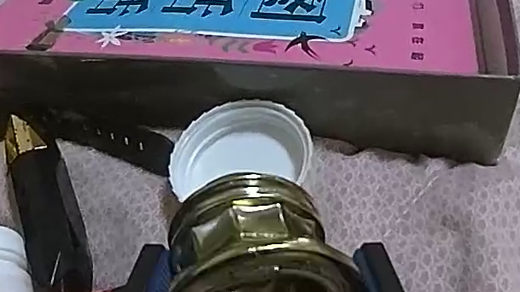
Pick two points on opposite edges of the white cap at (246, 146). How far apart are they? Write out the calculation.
Physical span ≈ 5.0 cm
Endpoints: (170, 157), (310, 137)
Apparent span = √((310 − 170)² + (157 − 137)²) = 141 px
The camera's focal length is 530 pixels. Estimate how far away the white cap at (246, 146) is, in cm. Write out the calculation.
Distance from the camera = focal length × physical span ÷ apparent span = 530 × 5.0 ÷ 141 = 18.8 cm
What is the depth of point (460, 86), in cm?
17.0
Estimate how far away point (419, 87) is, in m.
0.174
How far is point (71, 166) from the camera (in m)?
0.209
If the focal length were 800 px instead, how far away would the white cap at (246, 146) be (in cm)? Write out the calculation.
Distance from the camera = focal length × physical span ÷ apparent span = 800 × 5.0 ÷ 141 = 28.4 cm
